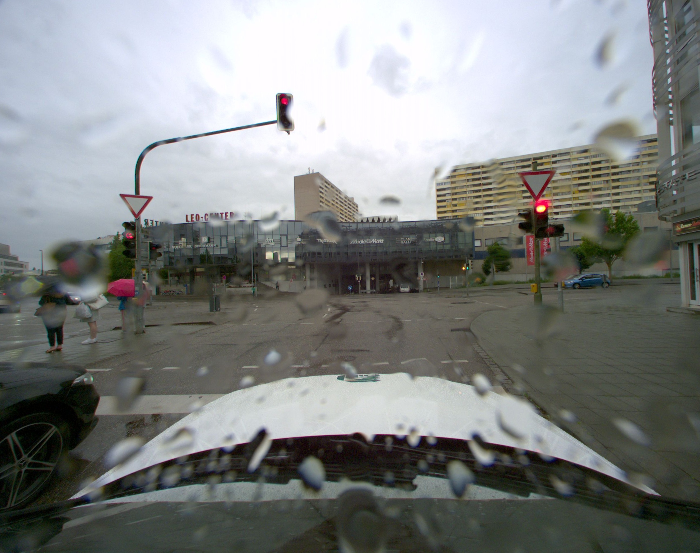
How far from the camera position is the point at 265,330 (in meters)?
8.23

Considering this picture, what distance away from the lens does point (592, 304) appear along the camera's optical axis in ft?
39.6

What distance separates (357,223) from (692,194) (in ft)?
117

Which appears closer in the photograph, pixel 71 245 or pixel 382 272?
pixel 382 272

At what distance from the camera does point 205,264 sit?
140 ft

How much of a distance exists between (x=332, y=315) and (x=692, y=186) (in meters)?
13.3

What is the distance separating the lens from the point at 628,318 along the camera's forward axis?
7.89 meters

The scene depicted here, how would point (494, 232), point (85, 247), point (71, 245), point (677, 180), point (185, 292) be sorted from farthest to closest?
point (85, 247)
point (71, 245)
point (494, 232)
point (185, 292)
point (677, 180)

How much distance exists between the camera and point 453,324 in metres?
8.21

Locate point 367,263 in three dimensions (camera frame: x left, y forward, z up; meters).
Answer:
(-2.49, 50.19, 2.13)

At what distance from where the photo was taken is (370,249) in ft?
155

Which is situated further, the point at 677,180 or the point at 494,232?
the point at 494,232

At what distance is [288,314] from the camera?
1257cm

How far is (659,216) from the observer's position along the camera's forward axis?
412 inches

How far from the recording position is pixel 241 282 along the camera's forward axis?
4394cm

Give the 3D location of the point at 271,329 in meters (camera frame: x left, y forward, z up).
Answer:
(2.65, 8.32, -1.69)

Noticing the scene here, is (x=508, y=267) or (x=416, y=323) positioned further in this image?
(x=508, y=267)

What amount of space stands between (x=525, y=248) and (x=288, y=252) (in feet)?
143

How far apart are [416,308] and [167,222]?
36.0 feet

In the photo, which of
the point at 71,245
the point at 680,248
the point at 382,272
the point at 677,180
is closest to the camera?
the point at 677,180

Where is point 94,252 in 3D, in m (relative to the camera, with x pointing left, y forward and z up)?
(66.37, 66.63, 5.59)

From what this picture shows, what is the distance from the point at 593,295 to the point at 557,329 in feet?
48.5

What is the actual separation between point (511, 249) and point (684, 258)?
148 ft
